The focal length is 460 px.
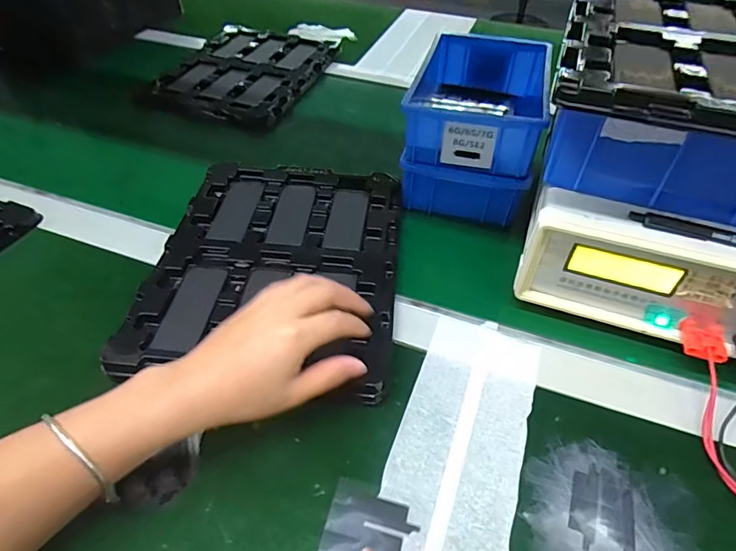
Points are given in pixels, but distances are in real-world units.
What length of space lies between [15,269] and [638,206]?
563 millimetres

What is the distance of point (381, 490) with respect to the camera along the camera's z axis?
31.1 centimetres

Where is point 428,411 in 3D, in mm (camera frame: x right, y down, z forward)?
(46, 104, 352)

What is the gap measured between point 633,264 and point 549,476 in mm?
174

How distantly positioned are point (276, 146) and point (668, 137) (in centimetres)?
44.1

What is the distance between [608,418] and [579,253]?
0.128 metres

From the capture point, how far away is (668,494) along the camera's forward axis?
311 mm

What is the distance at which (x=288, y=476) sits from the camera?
317 millimetres

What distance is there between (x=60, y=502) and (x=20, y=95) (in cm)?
74.6

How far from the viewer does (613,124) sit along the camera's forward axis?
0.330 m

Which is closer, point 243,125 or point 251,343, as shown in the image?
point 251,343

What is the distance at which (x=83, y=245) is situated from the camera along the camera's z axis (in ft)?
1.541

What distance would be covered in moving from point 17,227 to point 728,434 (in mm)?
668

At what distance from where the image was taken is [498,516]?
302 millimetres

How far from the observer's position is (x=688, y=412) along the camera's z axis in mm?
345

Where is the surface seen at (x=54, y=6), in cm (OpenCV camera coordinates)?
(-48.9, -42.0, 72.2)

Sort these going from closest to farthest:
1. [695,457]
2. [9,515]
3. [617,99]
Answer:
[9,515], [617,99], [695,457]

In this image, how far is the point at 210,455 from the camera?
0.327 meters

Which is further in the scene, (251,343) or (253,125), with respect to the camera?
(253,125)

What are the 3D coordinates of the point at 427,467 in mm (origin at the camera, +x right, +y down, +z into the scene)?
(41, 134, 323)

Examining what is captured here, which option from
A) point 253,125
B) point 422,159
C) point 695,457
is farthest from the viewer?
point 253,125

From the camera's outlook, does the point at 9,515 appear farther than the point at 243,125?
No

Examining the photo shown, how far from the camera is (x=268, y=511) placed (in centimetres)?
30.3
